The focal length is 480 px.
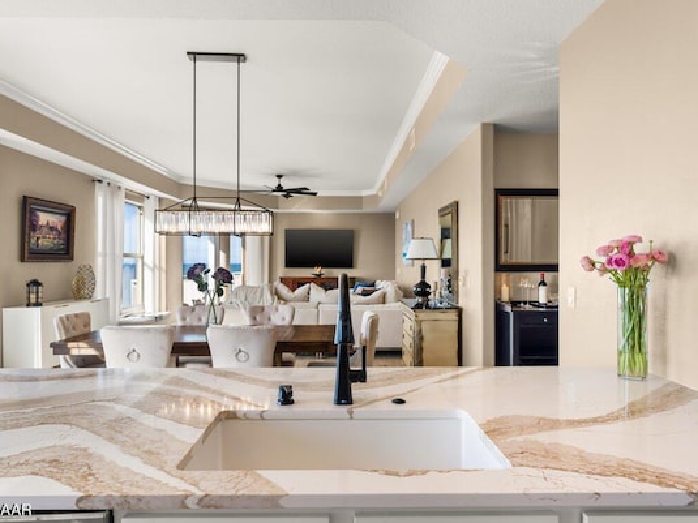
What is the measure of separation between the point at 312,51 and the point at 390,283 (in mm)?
4810

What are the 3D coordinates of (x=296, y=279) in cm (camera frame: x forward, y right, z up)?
(1111, -121, -42)

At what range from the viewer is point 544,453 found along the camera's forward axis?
3.39 ft

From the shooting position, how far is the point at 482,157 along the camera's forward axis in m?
4.07

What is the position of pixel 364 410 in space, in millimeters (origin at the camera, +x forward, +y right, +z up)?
(1369, 44, -422)

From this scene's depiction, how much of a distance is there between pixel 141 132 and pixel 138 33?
9.02 feet

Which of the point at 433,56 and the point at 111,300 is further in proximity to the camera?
the point at 111,300

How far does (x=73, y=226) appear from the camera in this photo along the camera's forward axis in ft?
20.2

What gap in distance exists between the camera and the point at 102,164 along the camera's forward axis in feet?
19.5

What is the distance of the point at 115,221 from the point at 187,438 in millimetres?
6739

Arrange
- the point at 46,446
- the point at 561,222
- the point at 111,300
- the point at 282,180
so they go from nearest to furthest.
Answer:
the point at 46,446
the point at 561,222
the point at 111,300
the point at 282,180

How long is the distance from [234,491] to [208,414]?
1.51 feet

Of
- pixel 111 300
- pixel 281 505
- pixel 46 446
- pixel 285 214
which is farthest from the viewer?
pixel 285 214

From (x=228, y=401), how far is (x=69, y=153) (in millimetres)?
4907

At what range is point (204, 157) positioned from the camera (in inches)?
277

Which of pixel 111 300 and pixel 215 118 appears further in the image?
pixel 111 300

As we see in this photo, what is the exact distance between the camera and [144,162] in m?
7.18

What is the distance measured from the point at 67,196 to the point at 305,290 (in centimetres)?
382

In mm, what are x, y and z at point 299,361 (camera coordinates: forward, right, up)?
(5620, -580, -1172)

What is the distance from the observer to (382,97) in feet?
14.3

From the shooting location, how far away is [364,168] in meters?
7.98

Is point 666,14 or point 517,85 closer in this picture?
point 666,14

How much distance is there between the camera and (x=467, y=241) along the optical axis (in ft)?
14.8
